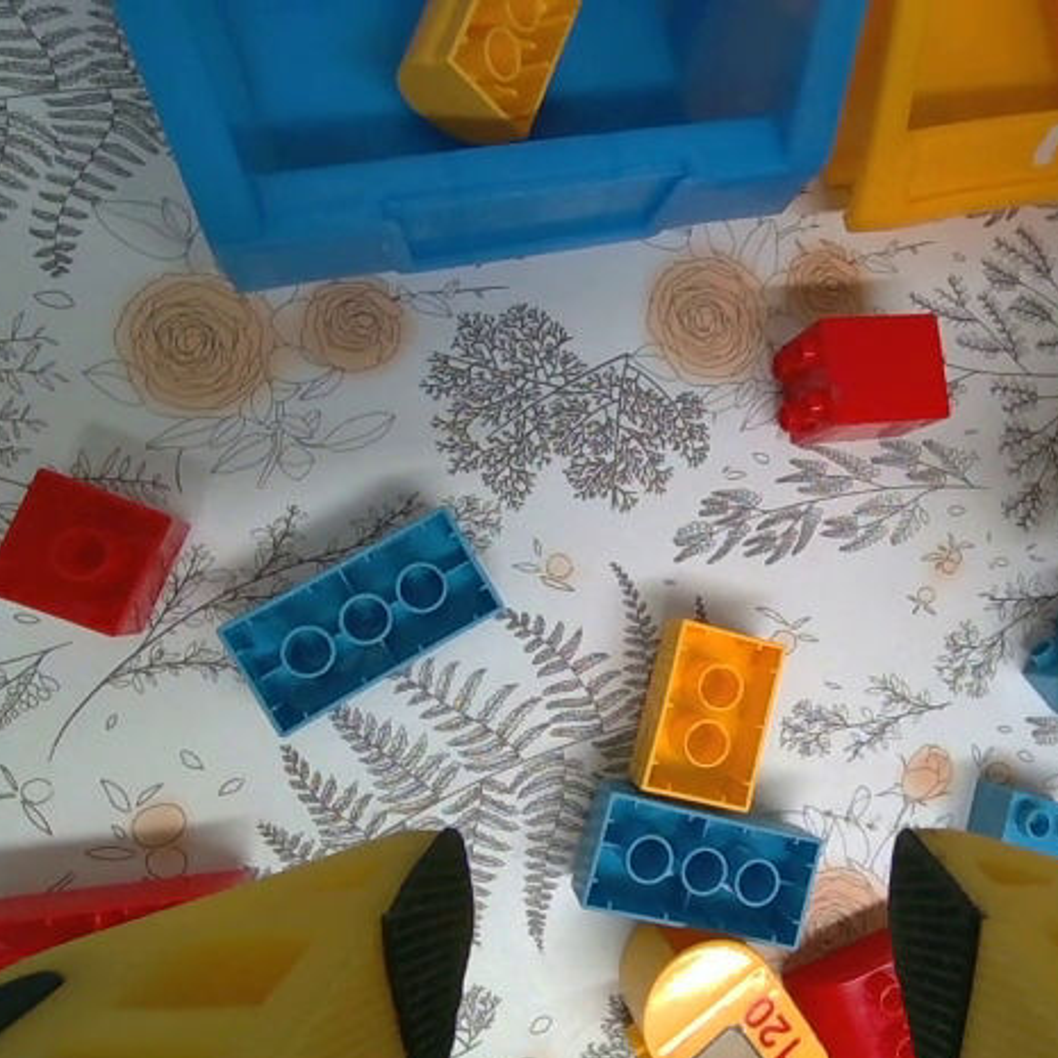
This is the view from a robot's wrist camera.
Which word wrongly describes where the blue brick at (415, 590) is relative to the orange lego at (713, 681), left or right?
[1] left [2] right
[2]
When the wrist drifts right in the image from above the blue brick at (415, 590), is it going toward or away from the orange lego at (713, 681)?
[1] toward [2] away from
[1]
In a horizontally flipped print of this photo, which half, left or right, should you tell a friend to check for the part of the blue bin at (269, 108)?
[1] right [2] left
[1]
